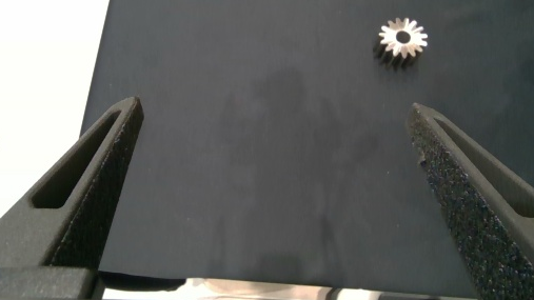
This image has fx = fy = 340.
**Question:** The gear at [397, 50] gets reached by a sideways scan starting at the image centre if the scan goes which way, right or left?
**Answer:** right

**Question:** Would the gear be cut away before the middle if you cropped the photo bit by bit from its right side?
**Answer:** yes

